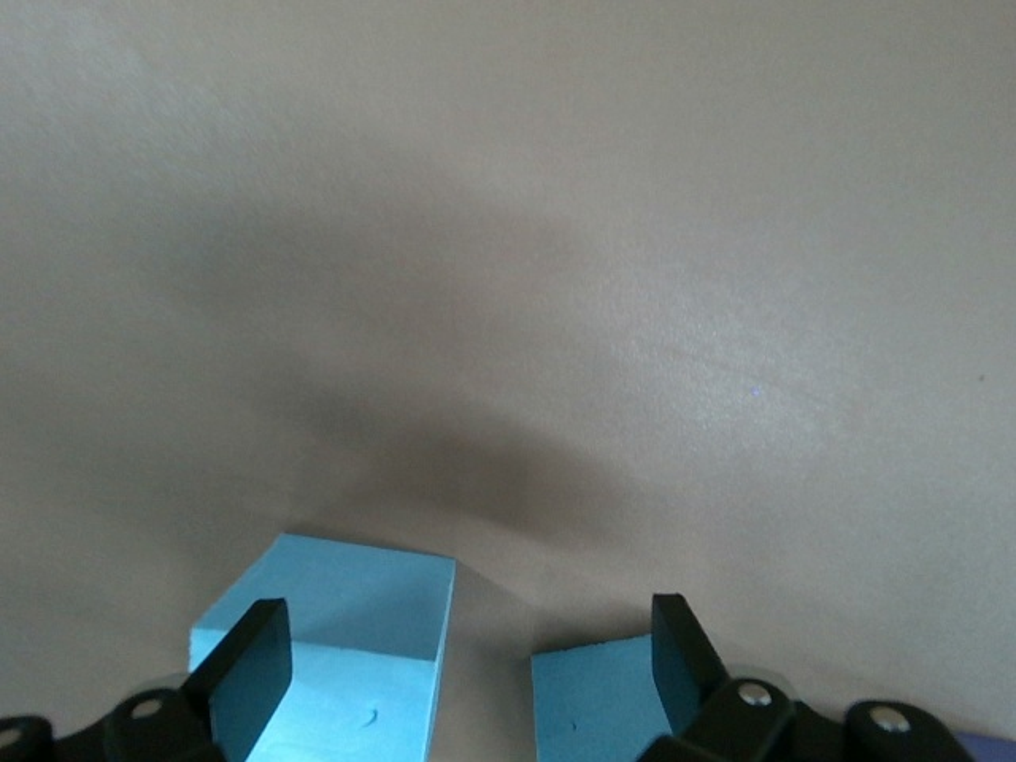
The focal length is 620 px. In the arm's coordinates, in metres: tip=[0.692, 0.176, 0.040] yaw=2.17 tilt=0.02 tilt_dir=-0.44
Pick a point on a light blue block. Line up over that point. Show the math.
Light blue block: at (369, 607)
Going straight down, the gripper lands at: (481, 546)
Offset right in the picture ~ -0.028 m
Offset up in the picture ~ -0.002 m
Picture right, in the arm's axes = (cos(yaw), sin(yaw)) = (cos(2.17), sin(2.17)) = (-0.564, 0.826)
Picture up, in the arm's axes = (-sin(yaw), cos(yaw)) = (-0.826, -0.564)
Move = offset right * picture right + offset up * picture up = -0.028 * (-0.564, 0.826) + (-0.002) * (-0.826, -0.564) = (0.017, -0.022) m
New position = tip + move = (0.692, 0.176) + (0.017, -0.022) = (0.709, 0.154) m
Distance to move = sqrt(0.017**2 + (-0.022)**2) = 0.028 m
Already lined up (within 0.02 m)? 0.028 >= 0.02, so no
